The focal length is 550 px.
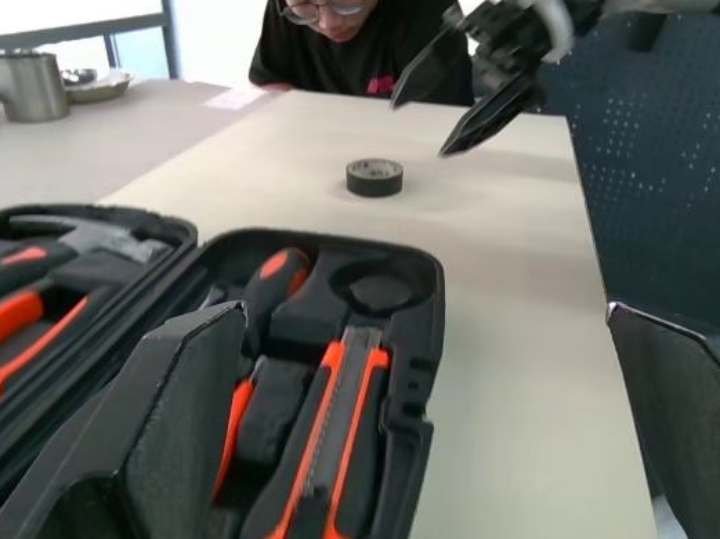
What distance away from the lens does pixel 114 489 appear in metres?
0.058

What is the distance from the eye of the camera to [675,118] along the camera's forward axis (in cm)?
94.8

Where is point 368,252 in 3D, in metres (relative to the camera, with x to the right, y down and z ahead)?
(0.005, -0.010, 0.317)

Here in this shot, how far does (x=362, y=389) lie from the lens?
21.8 cm

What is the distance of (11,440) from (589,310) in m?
0.284

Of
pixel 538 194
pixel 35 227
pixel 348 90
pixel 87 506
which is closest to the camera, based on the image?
pixel 87 506

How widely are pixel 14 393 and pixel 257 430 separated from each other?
90 millimetres

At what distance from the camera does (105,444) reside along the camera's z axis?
60 mm

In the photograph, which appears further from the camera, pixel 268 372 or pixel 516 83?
pixel 516 83

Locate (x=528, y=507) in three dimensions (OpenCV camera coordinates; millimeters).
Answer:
(62, 88, 194)

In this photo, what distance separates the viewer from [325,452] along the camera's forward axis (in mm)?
190

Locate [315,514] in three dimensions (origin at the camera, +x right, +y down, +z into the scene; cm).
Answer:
(-1.4, 7.7, 16.9)

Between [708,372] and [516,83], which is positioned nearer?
[708,372]

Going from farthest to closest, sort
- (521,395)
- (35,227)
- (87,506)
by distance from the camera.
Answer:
(35,227), (521,395), (87,506)

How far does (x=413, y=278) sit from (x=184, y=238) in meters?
0.137

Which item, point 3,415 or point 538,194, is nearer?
point 3,415

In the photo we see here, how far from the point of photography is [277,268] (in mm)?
293

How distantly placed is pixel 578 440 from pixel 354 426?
3.85 inches

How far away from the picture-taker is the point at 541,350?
27.9 centimetres

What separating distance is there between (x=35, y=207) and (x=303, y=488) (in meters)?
0.274

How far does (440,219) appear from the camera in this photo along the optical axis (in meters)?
0.419

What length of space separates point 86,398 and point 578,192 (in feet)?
1.369

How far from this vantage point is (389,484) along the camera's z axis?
0.177 meters
